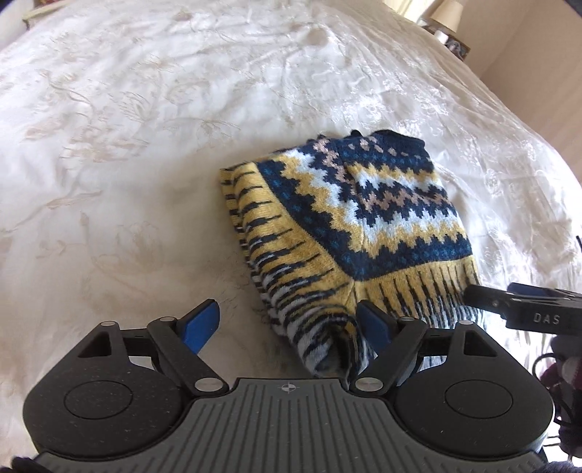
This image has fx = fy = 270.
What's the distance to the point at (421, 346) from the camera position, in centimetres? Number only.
8.2
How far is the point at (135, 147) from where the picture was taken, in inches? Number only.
8.2
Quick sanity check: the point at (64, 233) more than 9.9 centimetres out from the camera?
Yes
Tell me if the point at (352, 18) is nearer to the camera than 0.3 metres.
No
